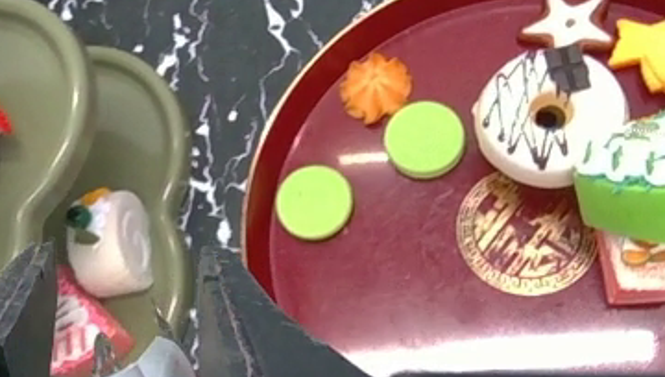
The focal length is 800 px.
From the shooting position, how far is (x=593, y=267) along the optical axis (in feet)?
1.46

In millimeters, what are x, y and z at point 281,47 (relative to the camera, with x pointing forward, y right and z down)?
(520, -34, -91)

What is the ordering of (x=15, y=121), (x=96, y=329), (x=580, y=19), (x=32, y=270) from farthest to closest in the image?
(x=580, y=19)
(x=96, y=329)
(x=15, y=121)
(x=32, y=270)

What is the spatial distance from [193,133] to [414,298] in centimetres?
17.4

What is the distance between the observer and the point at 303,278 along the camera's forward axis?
467 millimetres

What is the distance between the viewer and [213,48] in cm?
53.0

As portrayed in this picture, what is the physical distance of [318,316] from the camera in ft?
1.50

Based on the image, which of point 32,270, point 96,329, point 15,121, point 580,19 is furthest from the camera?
point 580,19

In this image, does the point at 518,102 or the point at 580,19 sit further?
the point at 580,19

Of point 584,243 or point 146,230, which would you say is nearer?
point 584,243

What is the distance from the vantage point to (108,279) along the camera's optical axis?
1.490 feet

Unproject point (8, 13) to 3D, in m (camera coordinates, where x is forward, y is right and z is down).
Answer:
(0.399, -0.171, -0.093)

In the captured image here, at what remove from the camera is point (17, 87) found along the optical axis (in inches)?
15.43

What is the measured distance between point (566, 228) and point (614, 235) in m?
0.04

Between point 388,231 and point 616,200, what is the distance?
12.6 cm

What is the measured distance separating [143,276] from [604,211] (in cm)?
24.9

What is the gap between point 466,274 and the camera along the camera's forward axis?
1.487ft

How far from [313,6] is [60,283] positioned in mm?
239

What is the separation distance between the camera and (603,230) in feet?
1.32

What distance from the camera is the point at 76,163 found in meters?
0.37

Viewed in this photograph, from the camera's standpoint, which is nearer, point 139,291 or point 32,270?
point 32,270

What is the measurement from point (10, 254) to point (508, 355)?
0.26 m

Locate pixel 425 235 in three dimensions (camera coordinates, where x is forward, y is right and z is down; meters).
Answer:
(0.463, 0.049, 0.026)
